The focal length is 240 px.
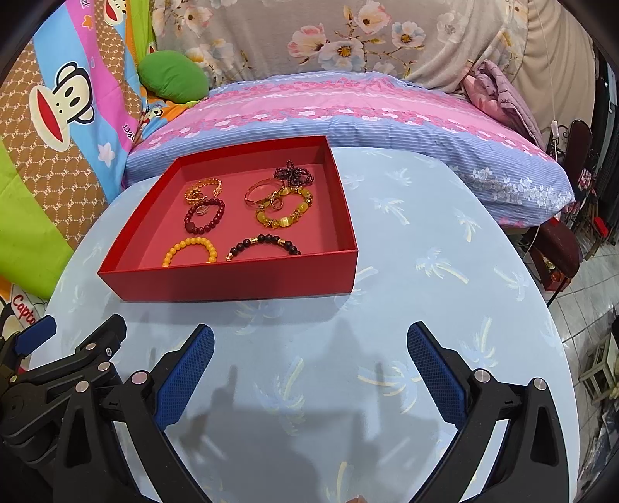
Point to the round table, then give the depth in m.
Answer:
[445, 252], 0.219 m

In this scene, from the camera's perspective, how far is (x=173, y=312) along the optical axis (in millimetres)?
193

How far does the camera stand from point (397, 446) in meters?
0.12

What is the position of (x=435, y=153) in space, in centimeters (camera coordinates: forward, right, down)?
(40.8, 25.5, -21.9)

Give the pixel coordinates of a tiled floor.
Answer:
(588, 302)

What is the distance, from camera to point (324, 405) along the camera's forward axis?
14.0 cm

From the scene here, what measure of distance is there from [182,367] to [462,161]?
0.55 m

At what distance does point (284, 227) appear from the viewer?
256 mm

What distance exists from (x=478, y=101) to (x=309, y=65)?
812 mm

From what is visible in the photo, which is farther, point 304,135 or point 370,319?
point 304,135

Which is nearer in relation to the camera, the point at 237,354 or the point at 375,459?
the point at 375,459

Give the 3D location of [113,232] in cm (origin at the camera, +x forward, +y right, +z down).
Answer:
(28.8, -31.9, -4.5)

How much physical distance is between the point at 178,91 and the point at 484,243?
1.03 meters

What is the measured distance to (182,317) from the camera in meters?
0.19

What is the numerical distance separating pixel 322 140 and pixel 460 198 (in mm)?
218

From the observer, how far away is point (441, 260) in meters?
0.21

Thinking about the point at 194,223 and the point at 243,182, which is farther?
the point at 243,182

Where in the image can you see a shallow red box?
(232, 281)

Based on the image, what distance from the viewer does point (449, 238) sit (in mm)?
232

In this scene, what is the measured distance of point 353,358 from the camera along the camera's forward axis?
162mm
